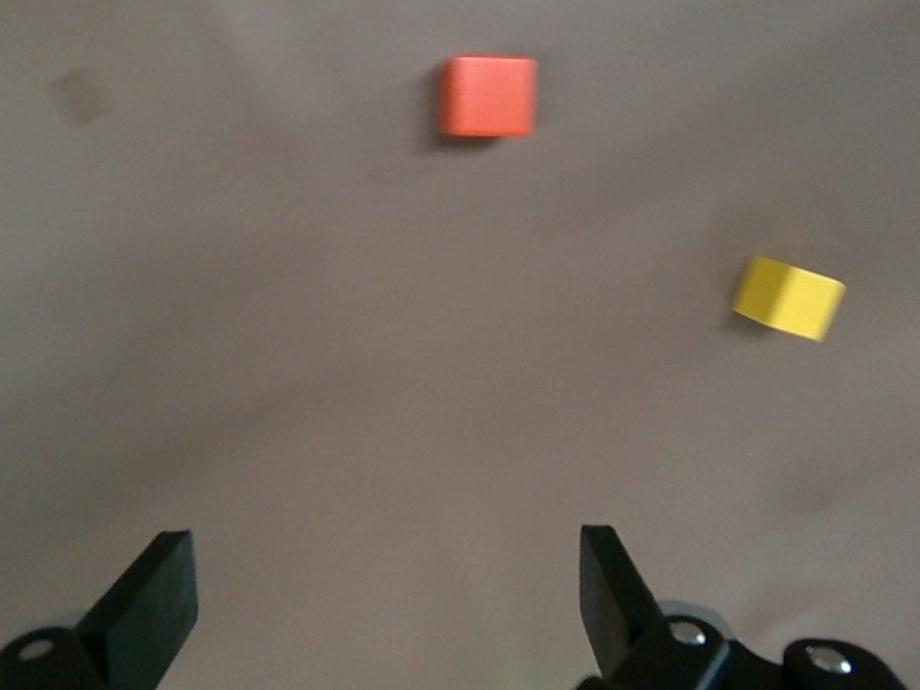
Does the yellow cube located at (789, 298) fit in 30 millimetres of space side to side? Answer: no
Quick one: depth of the yellow cube located at (789, 298)? Use millimetres. No need to be exact. Answer: 497 millimetres
Tell me the distance from the camera to the orange cube located at (490, 95). Use millimetres. No need to be exact. Answer: 420 millimetres
